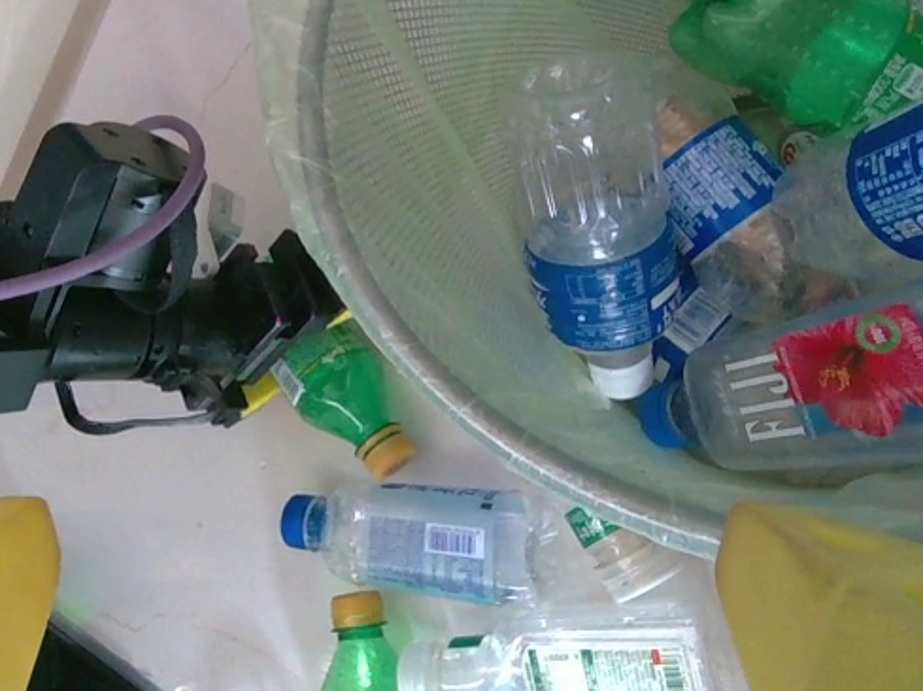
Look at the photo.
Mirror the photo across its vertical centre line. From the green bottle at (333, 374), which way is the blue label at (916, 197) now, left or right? left
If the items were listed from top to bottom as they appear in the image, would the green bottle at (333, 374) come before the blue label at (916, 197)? no
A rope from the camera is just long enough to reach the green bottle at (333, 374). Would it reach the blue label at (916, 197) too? yes
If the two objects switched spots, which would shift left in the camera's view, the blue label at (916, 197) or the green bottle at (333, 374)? the blue label
